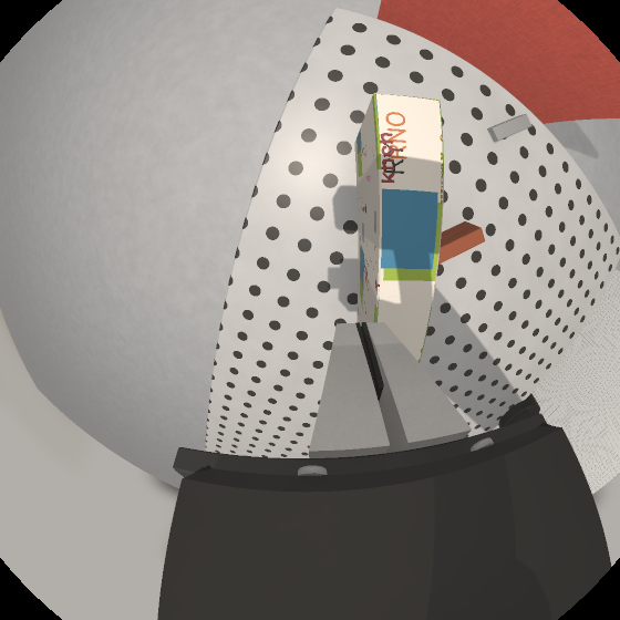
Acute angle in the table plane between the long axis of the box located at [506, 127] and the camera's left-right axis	35°
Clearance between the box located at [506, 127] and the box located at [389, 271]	11.0 centimeters
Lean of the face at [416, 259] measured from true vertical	90°
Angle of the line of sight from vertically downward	30°
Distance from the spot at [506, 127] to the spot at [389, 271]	21.8 centimeters
